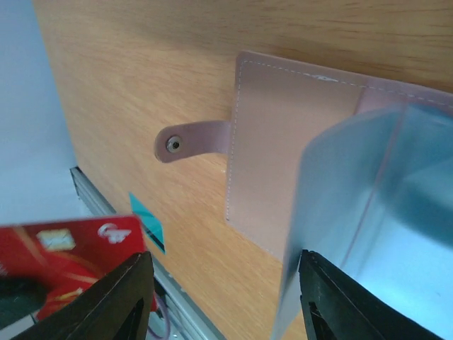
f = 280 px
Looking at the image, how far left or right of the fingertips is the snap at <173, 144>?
left 1.1 in
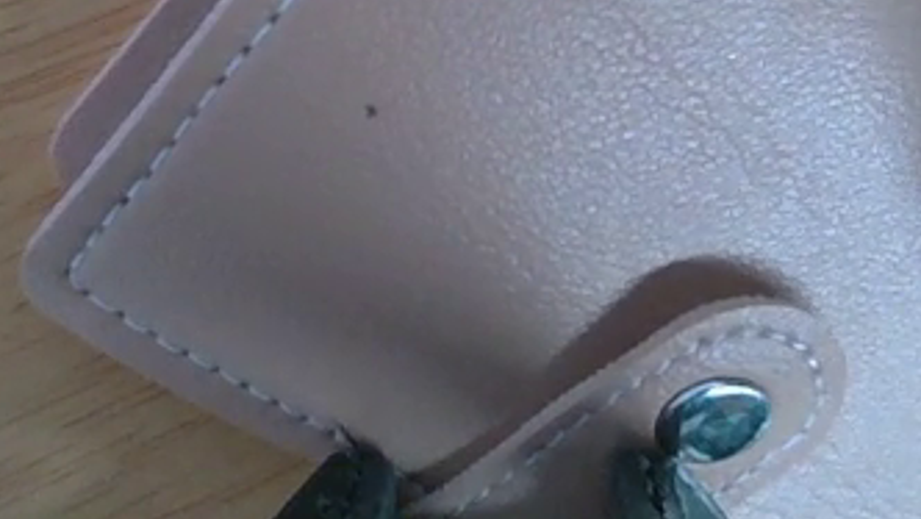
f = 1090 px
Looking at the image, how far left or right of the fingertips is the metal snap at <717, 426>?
right 0.7 in
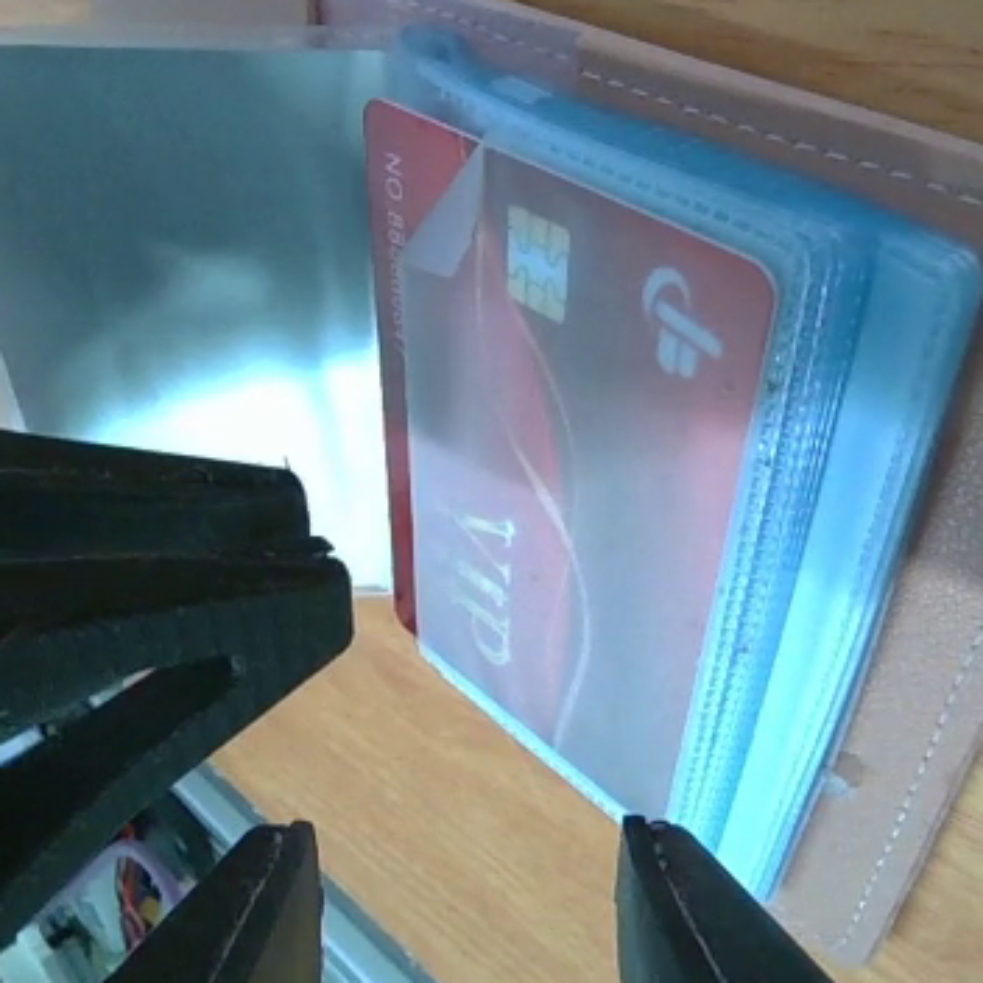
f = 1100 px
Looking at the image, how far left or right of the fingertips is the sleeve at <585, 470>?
right 0.5 in
